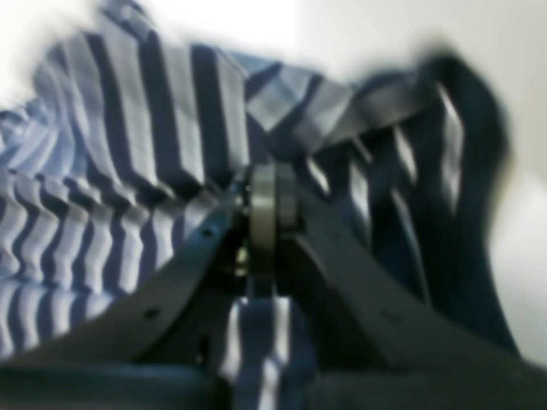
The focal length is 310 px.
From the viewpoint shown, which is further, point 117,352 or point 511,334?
point 511,334

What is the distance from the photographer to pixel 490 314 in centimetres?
14.4

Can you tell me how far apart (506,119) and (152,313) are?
18.9cm

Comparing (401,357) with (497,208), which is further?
(497,208)

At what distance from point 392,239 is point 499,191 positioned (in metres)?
0.06

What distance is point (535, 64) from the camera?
167 mm

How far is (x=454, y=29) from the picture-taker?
0.601 ft

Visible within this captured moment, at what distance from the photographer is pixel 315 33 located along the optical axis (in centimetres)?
20.6

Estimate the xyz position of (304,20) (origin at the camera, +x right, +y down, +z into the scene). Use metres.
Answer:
(0.021, -0.125, 0.211)

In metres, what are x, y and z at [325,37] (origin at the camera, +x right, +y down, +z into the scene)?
(0.034, -0.110, 0.204)

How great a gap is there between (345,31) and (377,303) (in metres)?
0.20

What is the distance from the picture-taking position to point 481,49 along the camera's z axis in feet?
0.58

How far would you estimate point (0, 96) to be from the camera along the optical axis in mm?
275

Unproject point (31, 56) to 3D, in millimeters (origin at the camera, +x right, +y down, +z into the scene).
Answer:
(-223, -137, 282)

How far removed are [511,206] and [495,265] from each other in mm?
32

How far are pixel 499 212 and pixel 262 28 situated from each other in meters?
0.18

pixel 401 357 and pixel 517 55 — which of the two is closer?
pixel 401 357

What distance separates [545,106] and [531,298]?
9.8 cm

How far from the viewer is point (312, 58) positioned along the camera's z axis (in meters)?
0.20

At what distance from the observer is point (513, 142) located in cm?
16.1

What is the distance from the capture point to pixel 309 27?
0.21 metres
